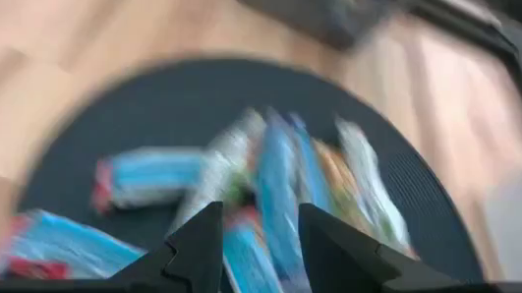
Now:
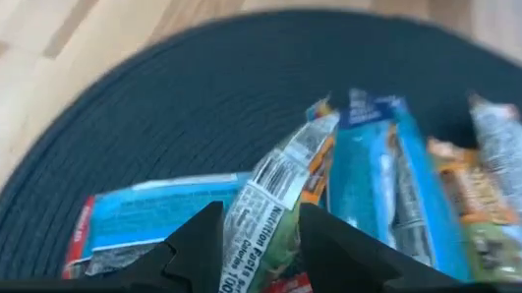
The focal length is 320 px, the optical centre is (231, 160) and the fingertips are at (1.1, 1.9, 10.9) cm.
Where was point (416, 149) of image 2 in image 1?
[307, 148]
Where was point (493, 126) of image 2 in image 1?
[349, 139]
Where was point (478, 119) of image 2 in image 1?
[342, 134]
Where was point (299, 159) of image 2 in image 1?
[242, 143]
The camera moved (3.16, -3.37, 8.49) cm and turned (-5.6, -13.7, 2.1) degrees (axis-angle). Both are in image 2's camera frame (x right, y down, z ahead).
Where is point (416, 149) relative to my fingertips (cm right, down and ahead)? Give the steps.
Match in image 1: (307, 148)
Lens distortion: small
Corrected for the turn = (307, 148) rotated by (5.6, 13.7, -2.1) degrees = (395, 109)
Parallax in y = 109 - 149 = -40 px
Pixels from centre = 109 - 160 = -51 px
Depth = (focal length · move down - pixels from centre · move ahead) / parallax = (320 · (-3.37) - (-51) · 8.49) / (-40) = (-1078.4 - (-432.99)) / (-40) = -645.41 / (-40) = 16.1 cm
Right of the camera = (x - centre x) · depth / focal length = (416 - 231) · 16.1 / 320 = 9.3 cm
Down from the camera = (y - centre y) · depth / focal length = (149 - 160) · 16.1 / 320 = -0.6 cm
Offset = (right, down, depth) - fingertips = (9.3, -0.6, 16.1) - (1.1, 1.9, 10.9) = (8.2, -2.5, 5.2) cm
If I closed now, would that point be between the fingertips? no
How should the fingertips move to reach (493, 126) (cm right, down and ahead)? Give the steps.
Match in image 1: (349, 139)
Lens distortion: small
Corrected for the turn = (349, 139) rotated by (5.6, 13.7, -2.1) degrees = (447, 96)
Parallax in x = 447 - 493 = -46 px
Pixels from centre = 447 - 231 = 216 px
Depth = (focal length · move right - pixels from centre · move ahead) / parallax = (320 · 3.16 - 216 · 8.49) / (-46) = (1011.2 - 1833.84) / (-46) = -822.64 / (-46) = 17.9 cm
Right of the camera = (x - centre x) · depth / focal length = (493 - 231) · 17.9 / 320 = 14.7 cm
Down from the camera = (y - centre y) · depth / focal length = (126 - 160) · 17.9 / 320 = -1.9 cm
Offset = (right, down, depth) - fingertips = (14.7, -1.9, 17.9) - (1.1, 1.9, 10.9) = (13.6, -3.8, 7.0) cm
If I closed now, would that point be between the fingertips? no
